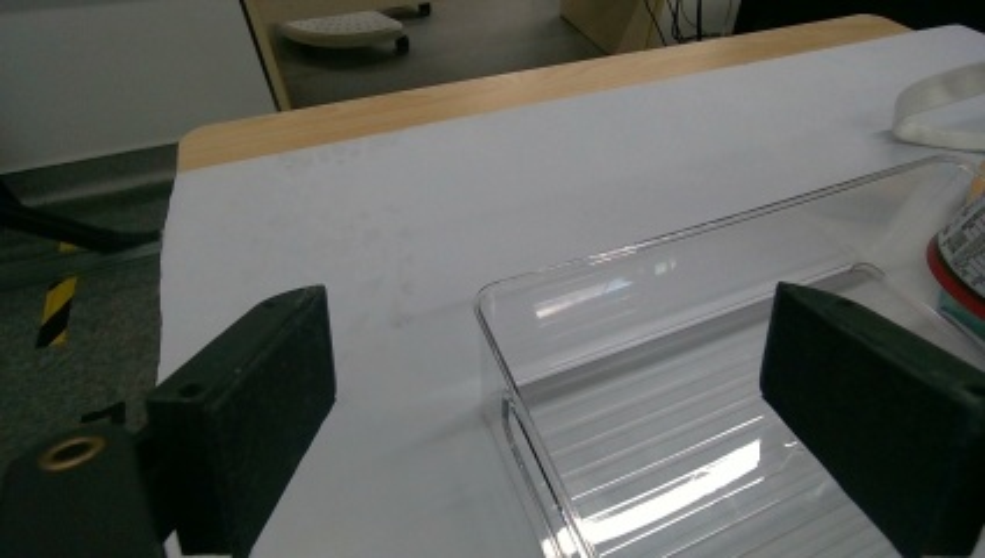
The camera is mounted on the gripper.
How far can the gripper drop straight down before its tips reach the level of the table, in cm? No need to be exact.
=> 13 cm
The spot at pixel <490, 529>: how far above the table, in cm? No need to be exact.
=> 0 cm
